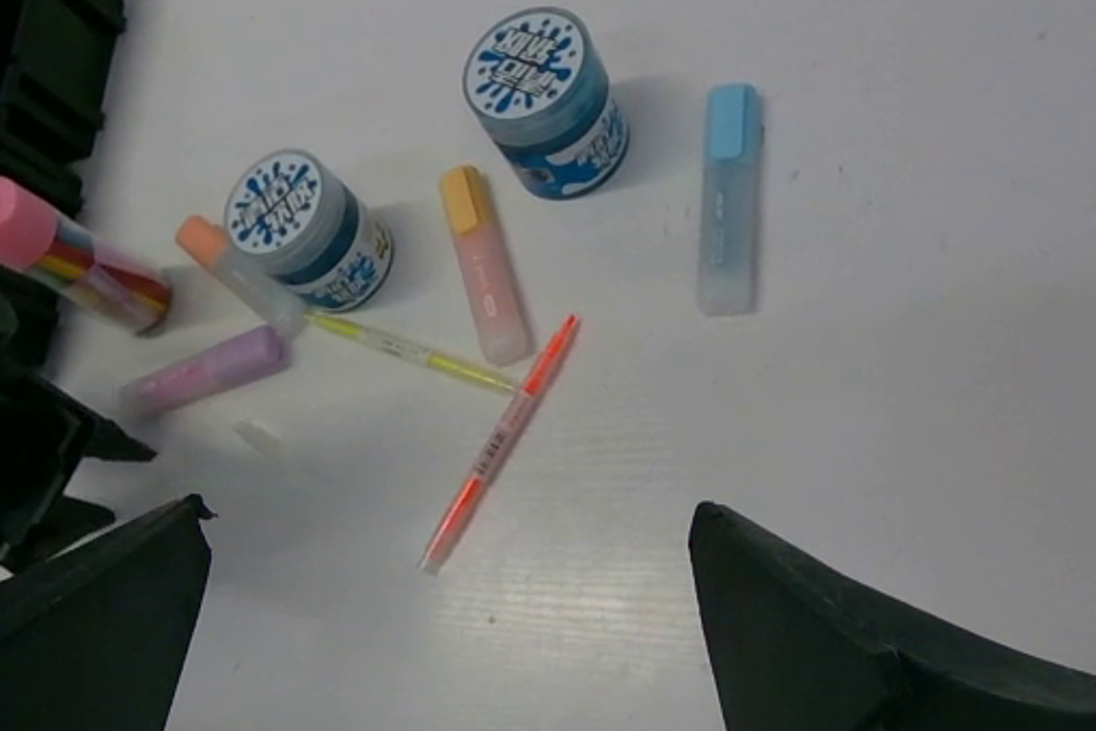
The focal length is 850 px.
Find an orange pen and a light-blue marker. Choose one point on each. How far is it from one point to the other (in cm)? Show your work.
Orange pen: pixel (518, 410), depth ≈ 40.9 cm
Light-blue marker: pixel (734, 130), depth ≈ 39.6 cm
Offset in the image plane ≈ 16.6 cm
Depth offset = 40.9 − 39.6 = 1.3 cm
Distance = √(offset in the image plane² + depth offset²) = √(16.6² + 1.3²) = 16.7 cm
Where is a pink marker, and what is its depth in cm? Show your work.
Location: (11, 225)
Opposite edges: (46, 285), (76, 225)
Apparent size = √((76 − 46)² + (285 − 225)²) = 67 px
Physical size ≈ 3.8 cm
Depth = focal length × physical size ÷ apparent size = 850 × 3.8 ÷ 67 = 48.2 cm
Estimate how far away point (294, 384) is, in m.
0.479
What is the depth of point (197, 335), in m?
0.522
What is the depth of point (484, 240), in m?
0.440
